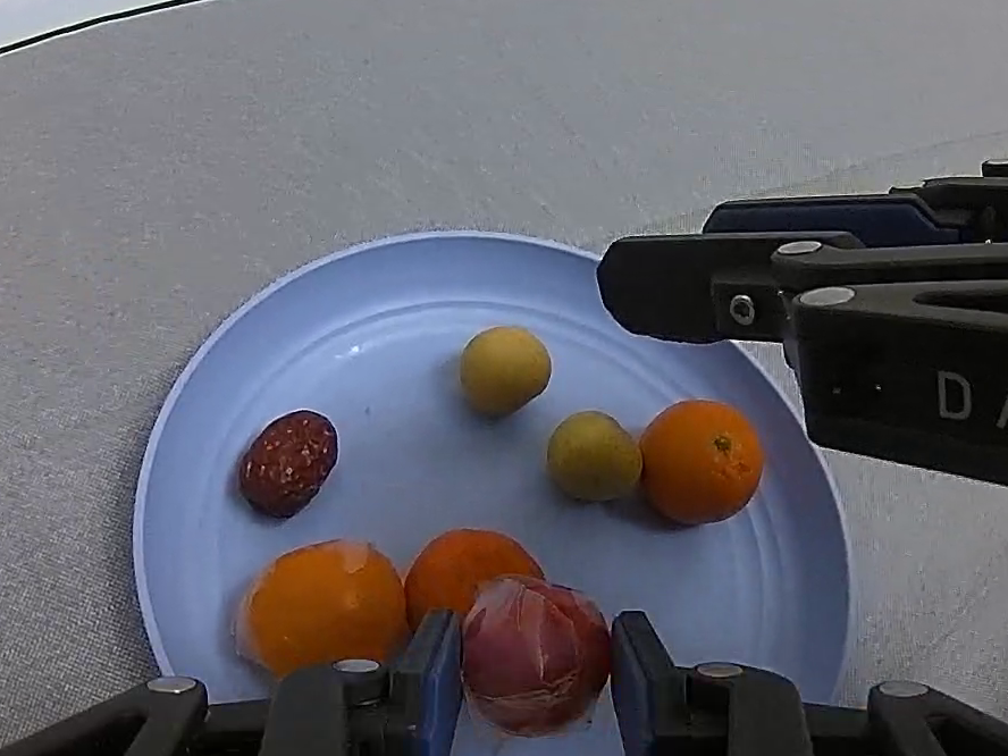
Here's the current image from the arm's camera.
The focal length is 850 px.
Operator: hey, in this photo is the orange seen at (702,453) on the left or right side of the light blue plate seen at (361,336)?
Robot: Right.
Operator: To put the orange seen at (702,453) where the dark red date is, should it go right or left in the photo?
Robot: Left.
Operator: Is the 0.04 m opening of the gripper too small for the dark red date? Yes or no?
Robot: No.
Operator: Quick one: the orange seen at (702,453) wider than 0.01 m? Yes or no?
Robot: Yes.
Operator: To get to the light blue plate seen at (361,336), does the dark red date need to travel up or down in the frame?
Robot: Up.
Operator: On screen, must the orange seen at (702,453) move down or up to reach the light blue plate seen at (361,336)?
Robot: Up.
